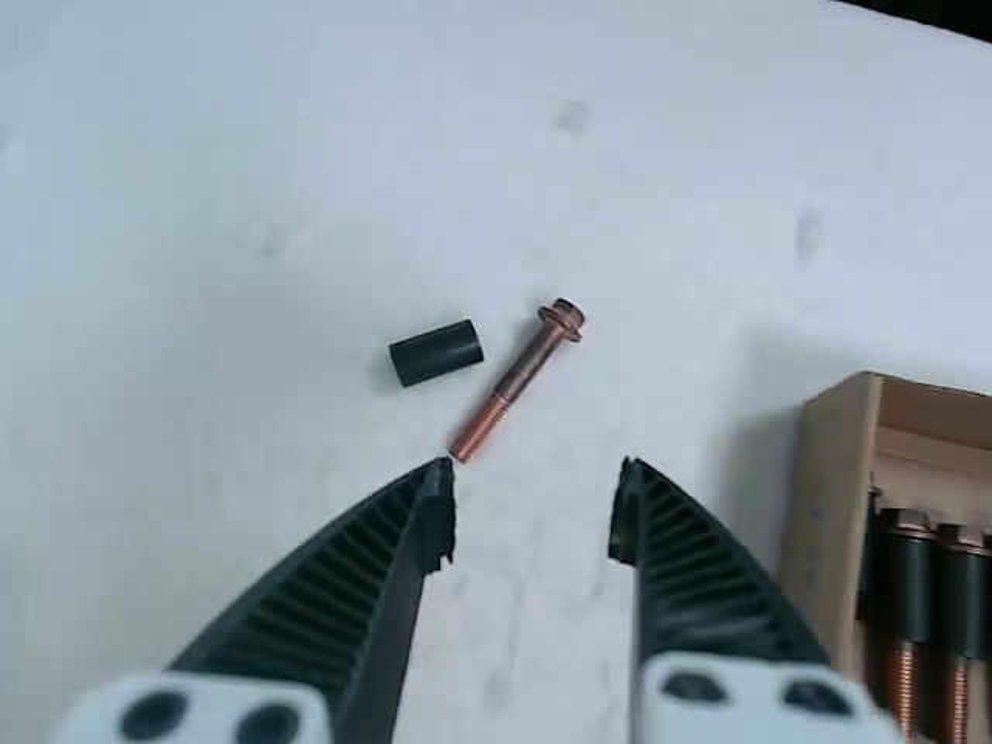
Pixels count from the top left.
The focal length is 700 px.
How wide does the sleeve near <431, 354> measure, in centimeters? 1.7 centimeters
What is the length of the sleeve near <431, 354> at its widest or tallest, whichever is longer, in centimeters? 3.4 centimeters
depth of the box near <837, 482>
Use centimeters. 22.8 centimeters
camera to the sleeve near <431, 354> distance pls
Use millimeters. 266 millimeters
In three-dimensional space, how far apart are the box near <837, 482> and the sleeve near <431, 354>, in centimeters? 14.8 centimeters
